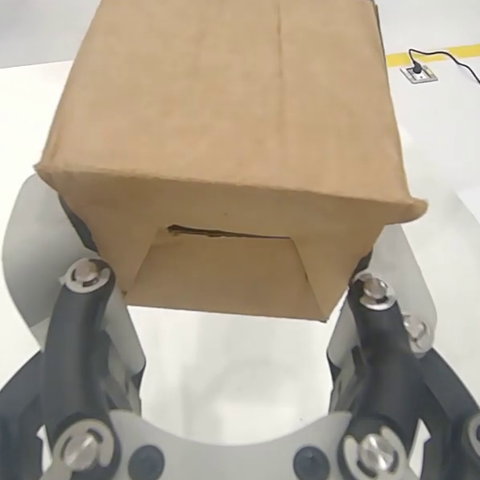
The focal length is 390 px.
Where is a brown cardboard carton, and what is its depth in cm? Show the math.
Location: (222, 143)
Edges: (56, 115), (402, 164)
Apparent size = sqrt((402 - 56)^2 + (164 - 115)^2) = 349 px
Actual size ≈ 7.6 cm
Depth = focal length * actual size / apparent size = 390 * 7.6 / 349 = 8.5 cm
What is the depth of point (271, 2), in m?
0.11
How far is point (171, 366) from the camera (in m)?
0.29
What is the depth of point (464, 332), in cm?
30.9
